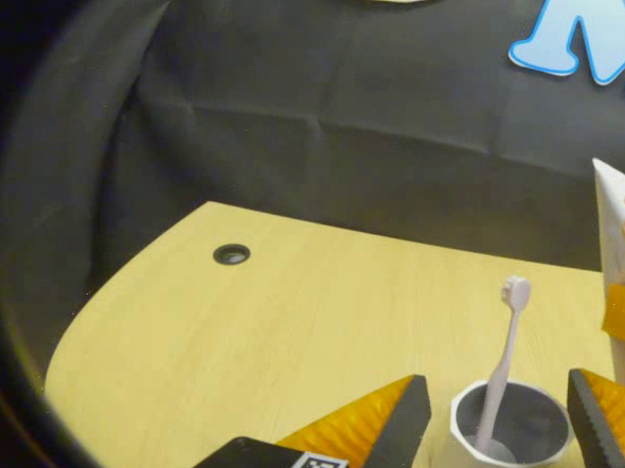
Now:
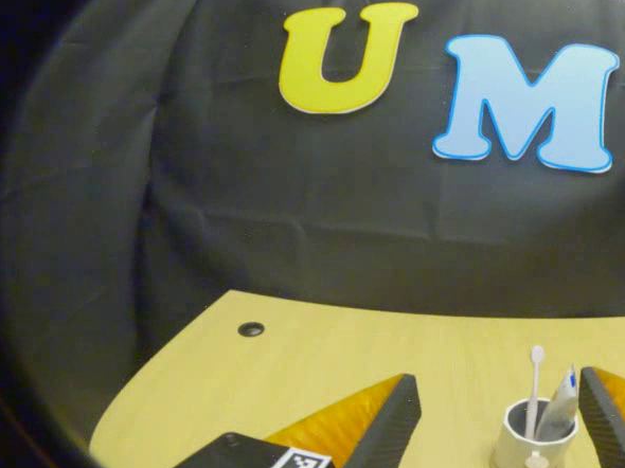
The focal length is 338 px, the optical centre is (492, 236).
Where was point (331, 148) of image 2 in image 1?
[382, 31]
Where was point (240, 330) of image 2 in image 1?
[217, 255]
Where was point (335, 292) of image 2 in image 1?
[347, 213]
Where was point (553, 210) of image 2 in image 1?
out of view
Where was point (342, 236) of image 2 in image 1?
[372, 141]
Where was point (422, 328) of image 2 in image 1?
[460, 267]
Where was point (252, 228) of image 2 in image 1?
[252, 123]
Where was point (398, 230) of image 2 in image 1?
[448, 142]
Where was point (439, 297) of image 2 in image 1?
[478, 230]
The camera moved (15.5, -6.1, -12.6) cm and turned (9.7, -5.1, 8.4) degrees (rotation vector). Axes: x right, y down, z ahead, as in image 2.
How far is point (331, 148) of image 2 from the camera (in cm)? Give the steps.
Match in image 1: (382, 31)
Lens distortion: too large to triangulate
Estimated depth ~ 63.4 cm
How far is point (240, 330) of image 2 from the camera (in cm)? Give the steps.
Match in image 1: (217, 255)
Lens distortion: too large to triangulate
Estimated depth ~ 50.8 cm
